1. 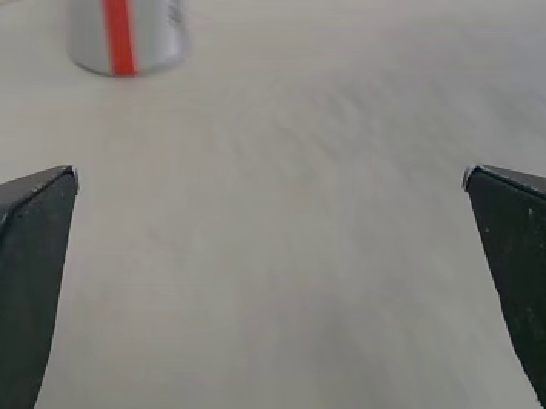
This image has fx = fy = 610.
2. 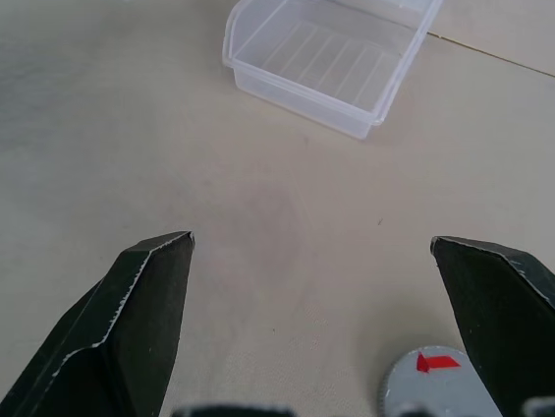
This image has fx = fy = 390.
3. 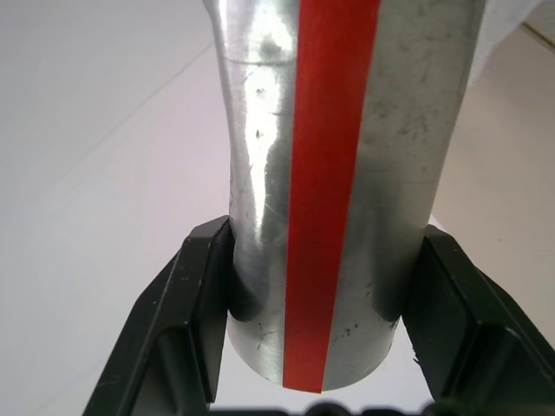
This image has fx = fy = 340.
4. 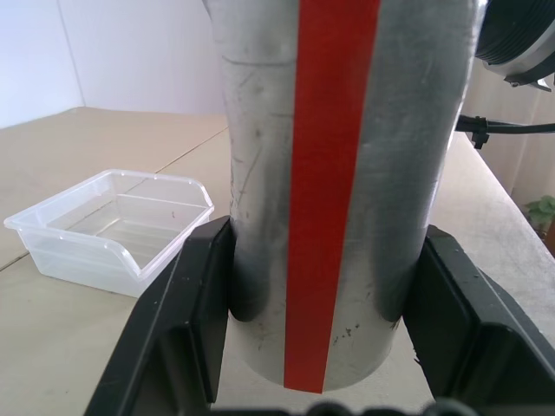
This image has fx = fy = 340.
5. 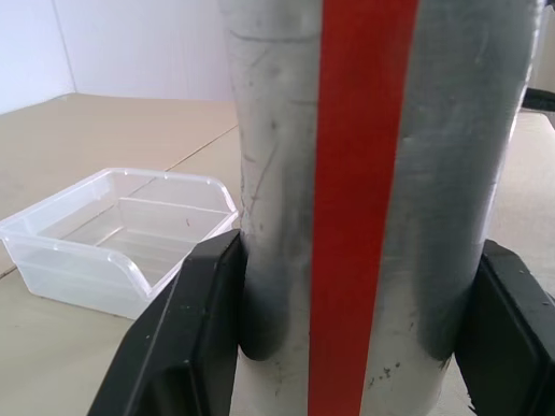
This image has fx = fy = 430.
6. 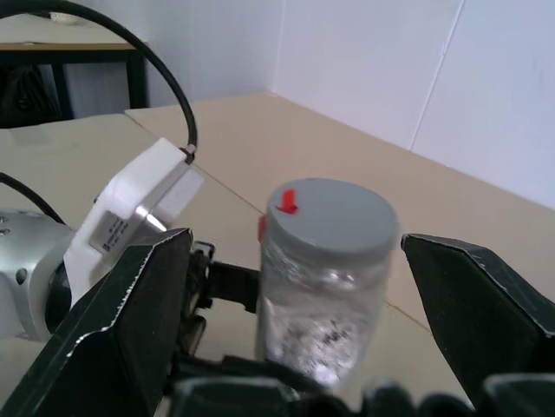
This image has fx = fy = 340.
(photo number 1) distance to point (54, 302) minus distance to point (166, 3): -14.1 centimeters
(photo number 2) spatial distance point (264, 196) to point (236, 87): 8.6 centimeters
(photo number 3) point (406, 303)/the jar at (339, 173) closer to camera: the jar at (339, 173)
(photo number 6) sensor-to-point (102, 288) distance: 6.4 centimeters
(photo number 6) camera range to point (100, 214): 12.8 centimeters
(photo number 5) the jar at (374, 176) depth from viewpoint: 6.0 centimeters
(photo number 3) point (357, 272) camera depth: 6.9 centimeters
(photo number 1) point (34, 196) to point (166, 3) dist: 16.8 centimeters
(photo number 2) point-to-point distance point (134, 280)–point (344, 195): 16.0 centimeters
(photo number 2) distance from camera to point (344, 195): 21.5 centimeters
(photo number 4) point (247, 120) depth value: 6.2 centimeters
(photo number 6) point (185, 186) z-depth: 14.4 centimeters
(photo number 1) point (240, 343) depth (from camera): 15.2 centimeters
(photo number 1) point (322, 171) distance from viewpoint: 20.2 centimeters
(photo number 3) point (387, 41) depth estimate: 5.3 centimeters
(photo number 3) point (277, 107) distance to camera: 5.8 centimeters
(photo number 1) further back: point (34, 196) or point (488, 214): point (488, 214)
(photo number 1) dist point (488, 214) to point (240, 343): 7.3 centimeters
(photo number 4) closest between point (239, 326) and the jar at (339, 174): the jar at (339, 174)
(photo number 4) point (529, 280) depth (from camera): 24.4 centimeters
